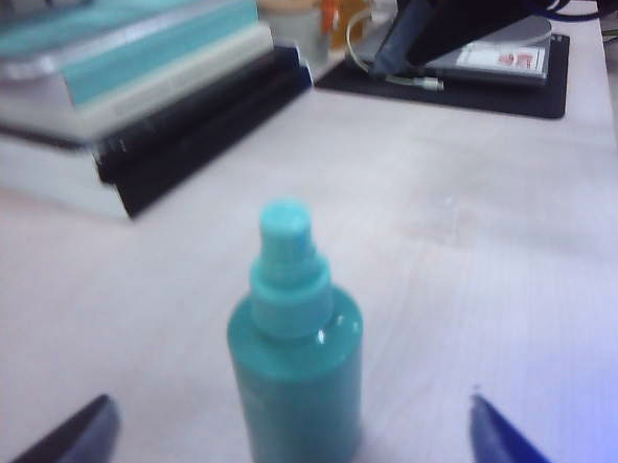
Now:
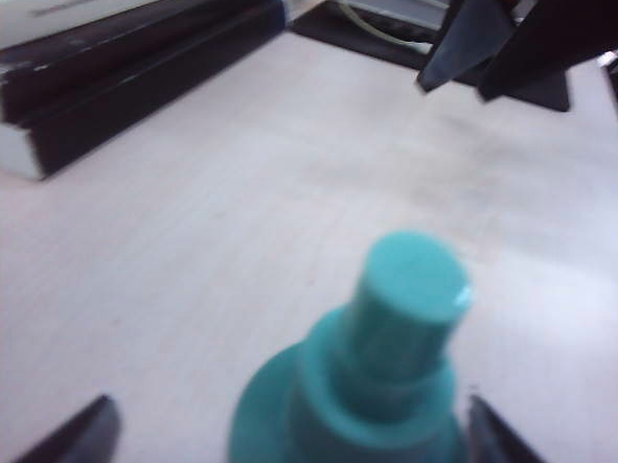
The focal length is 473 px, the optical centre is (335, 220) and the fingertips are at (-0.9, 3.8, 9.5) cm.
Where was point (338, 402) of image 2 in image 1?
[262, 284]
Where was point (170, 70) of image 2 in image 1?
[218, 134]
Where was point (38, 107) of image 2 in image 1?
[123, 172]
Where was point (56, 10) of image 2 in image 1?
[133, 108]
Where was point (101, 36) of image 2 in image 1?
[166, 119]
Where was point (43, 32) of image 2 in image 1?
[125, 124]
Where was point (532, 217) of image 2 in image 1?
[507, 209]
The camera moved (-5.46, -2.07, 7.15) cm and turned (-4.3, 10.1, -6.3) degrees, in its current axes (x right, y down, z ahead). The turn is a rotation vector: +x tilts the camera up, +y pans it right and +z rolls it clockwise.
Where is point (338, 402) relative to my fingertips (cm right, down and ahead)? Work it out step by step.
Same point in image 1: (262, 284)
Lens distortion: small
Without the rotation = (262, 284) rotated by (4.3, -10.1, 6.3) degrees = (169, 237)
Disparity in x = 169 − 338 = -169 px
Pixels from centre = 169 − 335 = -166 px
Depth = (focal length × move right − pixels from centre × move ahead) / disparity = (473 × (-5.46) − (-166) × 7.15) / (-169) = (-2582.58 − (-1186.9)) / (-169) = -1395.68 / (-169) = 8.3 cm
Right of the camera = (x − centre x) × depth / focal length = (338 − 335) × 8.3 / 473 = 0.1 cm
Down from the camera = (y − centre y) × depth / focal length = (402 − 220) × 8.3 / 473 = 3.2 cm
From the fingertips = (right, down, depth) − fingertips = (0.1, 3.2, 8.3) − (-0.9, 3.8, 9.5) = (1.0, -0.6, -1.2) cm
Is that point where the fingertips would close? maybe
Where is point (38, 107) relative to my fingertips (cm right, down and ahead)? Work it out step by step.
Same point in image 1: (123, 172)
Lens distortion: small, but the shift is too small to rely on once the turn is undone
Depth ≈ 22.6 cm
Right of the camera = (x − centre x) × depth / focal length = (38 − 335) × 22.6 / 473 = -14.2 cm
Down from the camera = (y − centre y) × depth / focal length = (107 − 220) × 22.6 / 473 = -5.4 cm
From the fingertips = (right, down, depth) − fingertips = (-14.2, -5.4, 22.6) − (-0.9, 3.8, 9.5) = (-13.3, -9.2, 13.1) cm
Is that point where the fingertips would close? no
